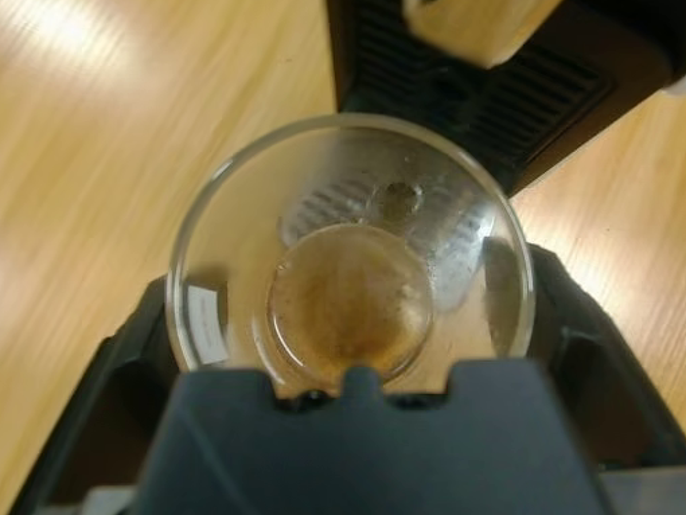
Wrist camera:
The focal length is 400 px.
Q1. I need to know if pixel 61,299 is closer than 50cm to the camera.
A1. Yes.

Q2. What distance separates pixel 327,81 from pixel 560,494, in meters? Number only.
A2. 0.211

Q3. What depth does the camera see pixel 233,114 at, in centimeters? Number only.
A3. 21.0

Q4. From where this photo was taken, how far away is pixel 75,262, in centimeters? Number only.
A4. 19.6

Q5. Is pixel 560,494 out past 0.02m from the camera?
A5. Yes.

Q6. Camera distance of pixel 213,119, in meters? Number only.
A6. 0.210

